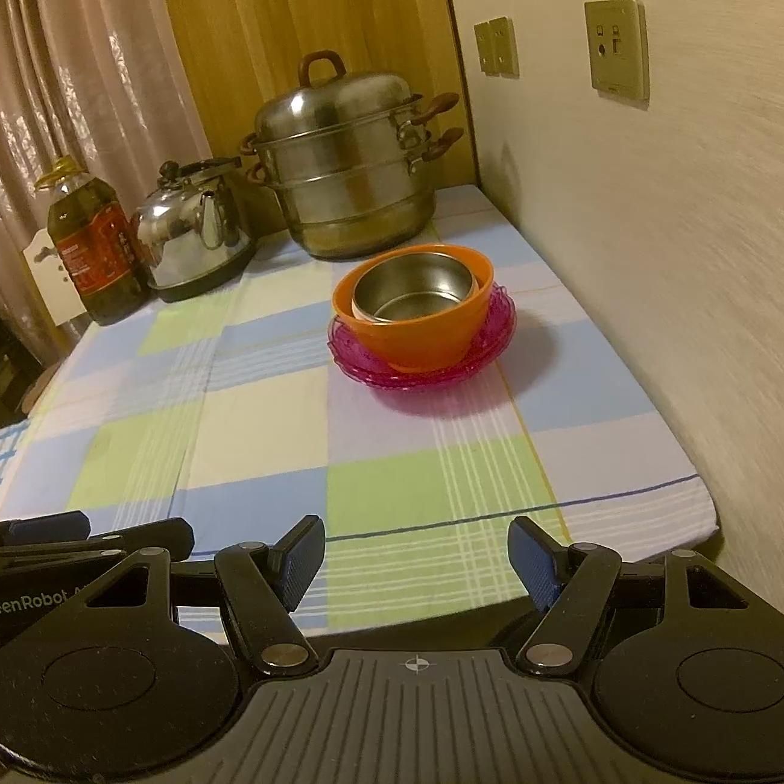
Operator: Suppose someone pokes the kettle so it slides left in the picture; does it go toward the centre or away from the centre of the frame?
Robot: away from the centre
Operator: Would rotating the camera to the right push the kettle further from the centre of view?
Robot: yes
